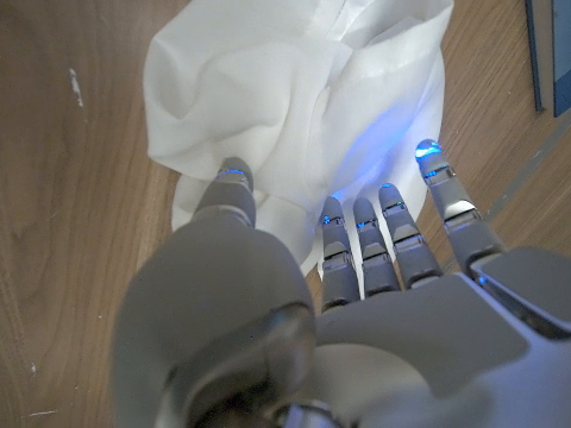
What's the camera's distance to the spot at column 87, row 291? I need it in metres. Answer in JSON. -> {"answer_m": 0.249}
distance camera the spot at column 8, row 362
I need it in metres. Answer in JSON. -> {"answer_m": 0.274}
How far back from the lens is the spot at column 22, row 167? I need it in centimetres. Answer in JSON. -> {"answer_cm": 18.9}
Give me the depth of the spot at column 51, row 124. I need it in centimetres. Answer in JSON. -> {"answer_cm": 17.9}
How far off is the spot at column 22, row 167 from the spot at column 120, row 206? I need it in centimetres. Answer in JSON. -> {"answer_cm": 5.5}
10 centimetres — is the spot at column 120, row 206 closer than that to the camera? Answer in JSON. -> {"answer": false}
